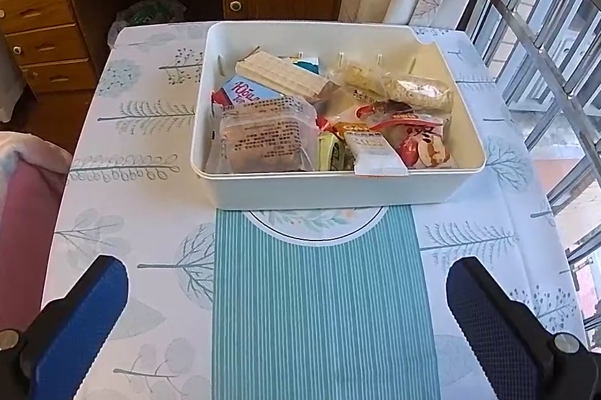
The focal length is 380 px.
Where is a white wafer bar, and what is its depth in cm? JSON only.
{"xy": [283, 80], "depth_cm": 47.4}
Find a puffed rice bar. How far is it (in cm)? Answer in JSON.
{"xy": [416, 92], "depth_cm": 43.2}
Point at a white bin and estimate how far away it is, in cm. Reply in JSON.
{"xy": [335, 194], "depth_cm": 40.1}
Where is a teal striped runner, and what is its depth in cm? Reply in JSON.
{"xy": [326, 327], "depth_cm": 35.9}
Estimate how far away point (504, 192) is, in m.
0.46
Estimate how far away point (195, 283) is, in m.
0.38
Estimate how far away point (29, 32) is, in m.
1.07
